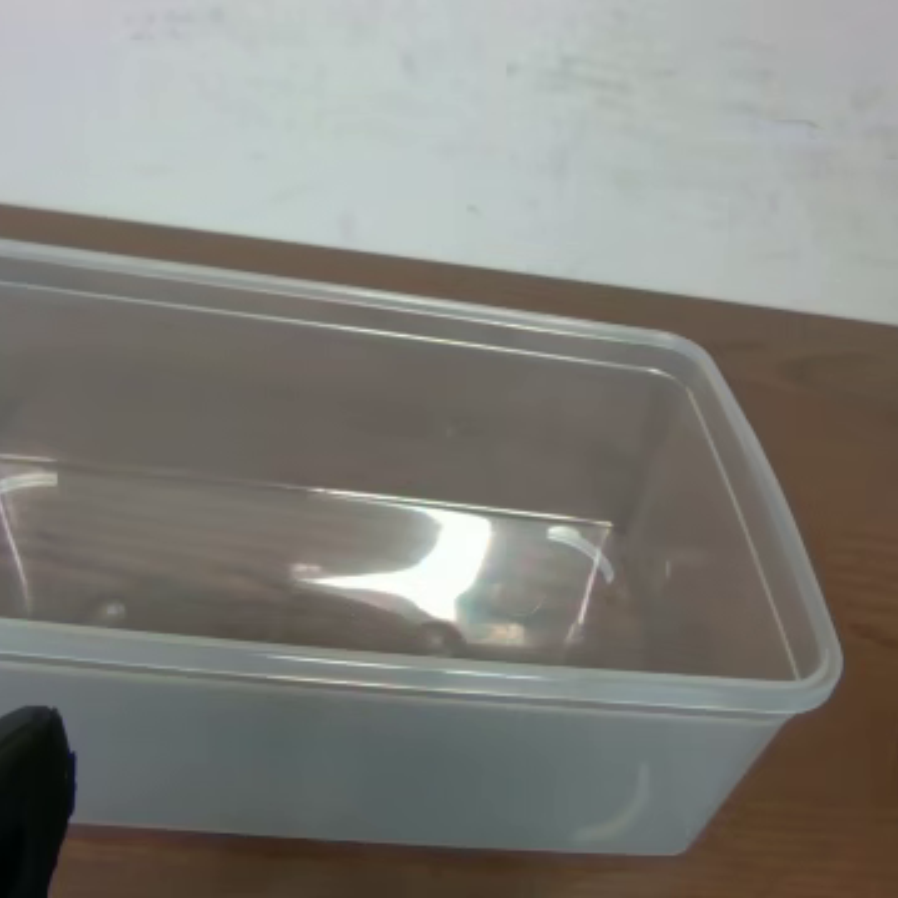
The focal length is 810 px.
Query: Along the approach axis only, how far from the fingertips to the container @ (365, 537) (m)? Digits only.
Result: 0.234
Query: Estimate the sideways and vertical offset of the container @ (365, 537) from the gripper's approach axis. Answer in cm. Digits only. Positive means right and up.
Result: [-6.5, -12.0]
